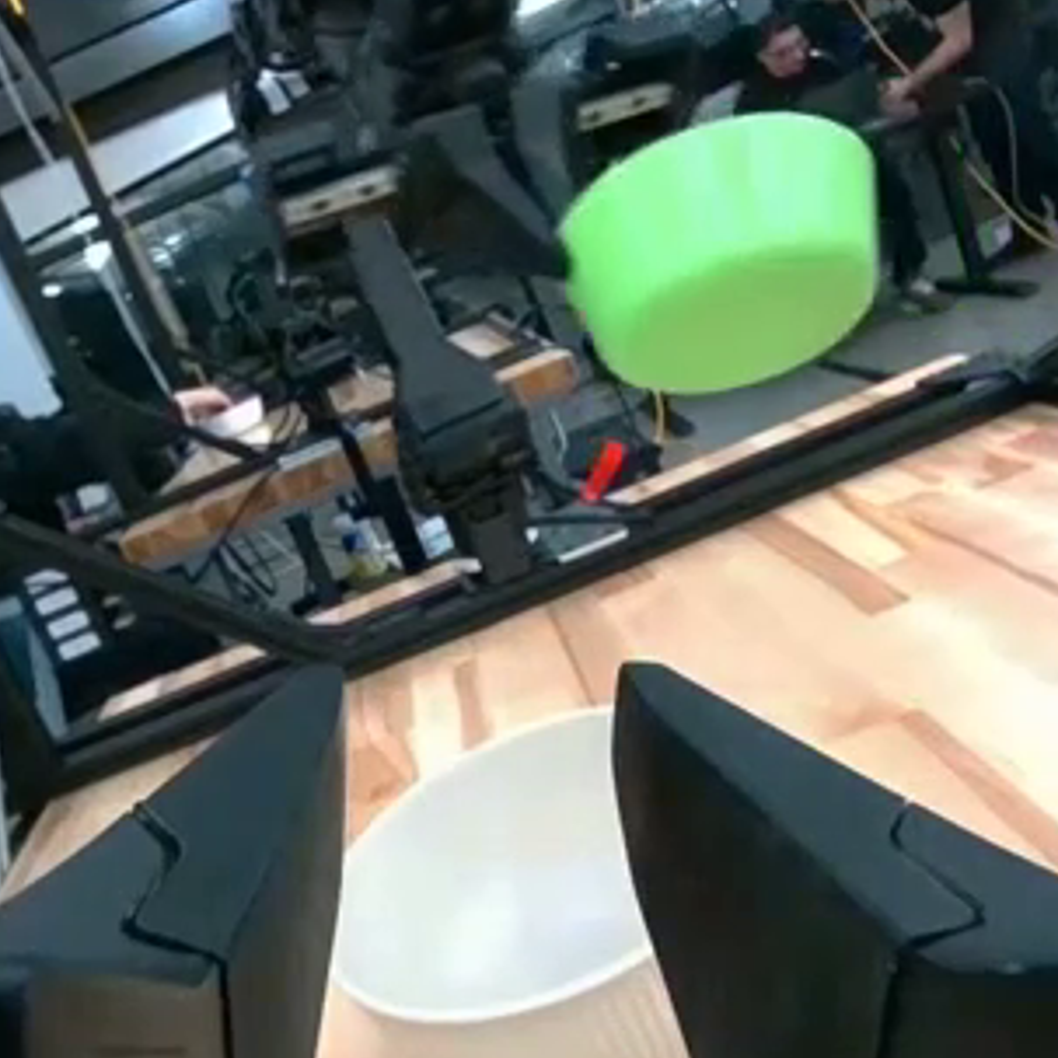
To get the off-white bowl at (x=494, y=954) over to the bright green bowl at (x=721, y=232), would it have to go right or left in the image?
Right.
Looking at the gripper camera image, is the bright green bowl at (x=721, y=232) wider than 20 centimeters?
No.
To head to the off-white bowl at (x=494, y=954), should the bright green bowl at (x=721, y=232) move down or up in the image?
Down.
